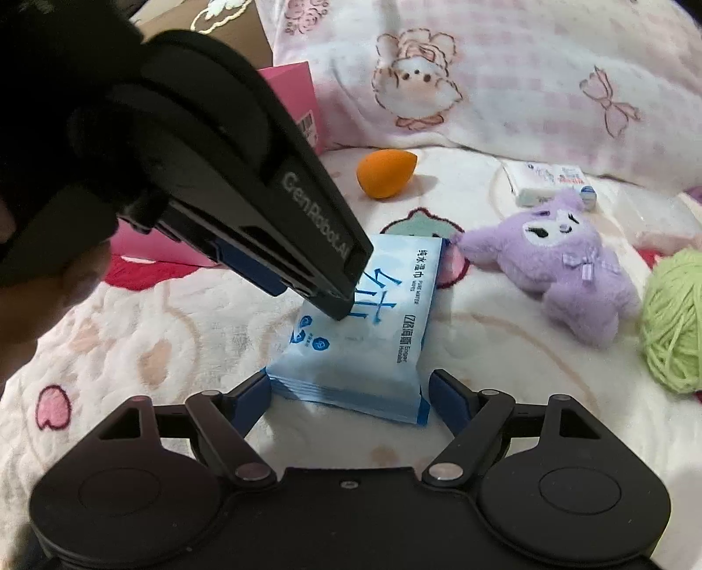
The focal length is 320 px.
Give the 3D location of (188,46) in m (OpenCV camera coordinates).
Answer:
(-0.031, -0.049, 0.042)

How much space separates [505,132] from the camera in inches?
10.59

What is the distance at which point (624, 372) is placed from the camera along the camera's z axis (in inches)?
5.05

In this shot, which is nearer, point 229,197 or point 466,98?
point 229,197

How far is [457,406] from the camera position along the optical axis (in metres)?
0.105

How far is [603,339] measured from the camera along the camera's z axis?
0.136 metres

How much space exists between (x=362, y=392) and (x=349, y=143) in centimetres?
30.0

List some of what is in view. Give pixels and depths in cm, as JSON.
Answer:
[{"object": "wipes pack", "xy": [364, 325], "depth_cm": 15.6}]

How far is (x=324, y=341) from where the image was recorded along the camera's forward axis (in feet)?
0.507

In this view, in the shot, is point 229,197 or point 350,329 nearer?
point 229,197

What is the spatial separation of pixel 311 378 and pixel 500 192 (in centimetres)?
22.4

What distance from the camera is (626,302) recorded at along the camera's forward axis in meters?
0.131

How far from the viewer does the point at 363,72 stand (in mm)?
288

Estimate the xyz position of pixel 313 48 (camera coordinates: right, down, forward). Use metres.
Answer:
(-0.042, -0.313, 0.309)

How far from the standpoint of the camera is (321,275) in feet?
0.330

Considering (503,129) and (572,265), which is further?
(503,129)

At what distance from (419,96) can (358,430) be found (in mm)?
315

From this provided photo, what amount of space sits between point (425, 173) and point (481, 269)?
13.0cm
